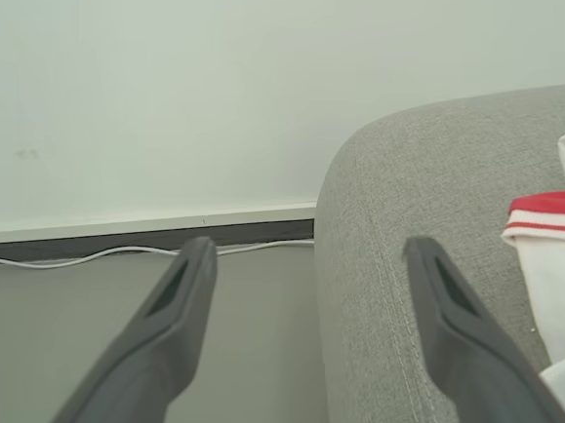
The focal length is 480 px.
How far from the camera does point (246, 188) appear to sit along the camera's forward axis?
0.758 meters

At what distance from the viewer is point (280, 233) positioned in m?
0.789

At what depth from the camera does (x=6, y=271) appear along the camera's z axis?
822mm

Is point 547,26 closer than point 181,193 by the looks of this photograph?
Yes

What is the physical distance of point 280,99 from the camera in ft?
2.200

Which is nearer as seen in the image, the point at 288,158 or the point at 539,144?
the point at 539,144

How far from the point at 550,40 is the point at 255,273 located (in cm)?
51.6

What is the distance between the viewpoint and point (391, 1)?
59.0 centimetres

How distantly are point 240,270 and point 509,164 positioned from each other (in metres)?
0.517

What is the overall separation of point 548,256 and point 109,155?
67.6 cm

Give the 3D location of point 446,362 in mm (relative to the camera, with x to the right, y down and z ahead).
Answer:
(29, 26, 84)

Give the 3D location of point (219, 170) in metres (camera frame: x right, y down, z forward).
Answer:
(-0.095, -0.063, 0.740)

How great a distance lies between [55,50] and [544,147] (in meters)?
0.600

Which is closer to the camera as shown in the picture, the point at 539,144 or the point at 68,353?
the point at 539,144

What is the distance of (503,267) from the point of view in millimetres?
222

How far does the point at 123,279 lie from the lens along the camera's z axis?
77.0cm

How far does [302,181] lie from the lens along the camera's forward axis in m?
0.748

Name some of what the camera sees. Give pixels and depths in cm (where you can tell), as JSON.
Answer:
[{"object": "seat", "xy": [392, 275], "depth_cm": 25.3}, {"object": "cable", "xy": [56, 265]}]
